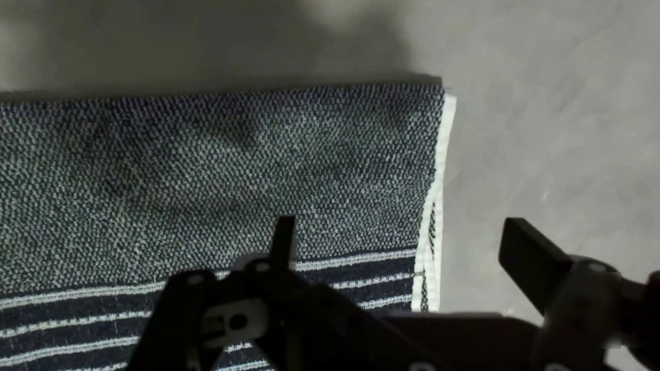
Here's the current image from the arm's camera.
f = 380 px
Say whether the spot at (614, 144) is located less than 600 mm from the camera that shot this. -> yep
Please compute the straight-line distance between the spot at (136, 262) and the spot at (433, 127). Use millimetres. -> 204 mm
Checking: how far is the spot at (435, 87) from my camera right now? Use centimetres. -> 23.9 cm
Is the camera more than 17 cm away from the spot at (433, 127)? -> yep
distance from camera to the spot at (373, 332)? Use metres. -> 0.081 m
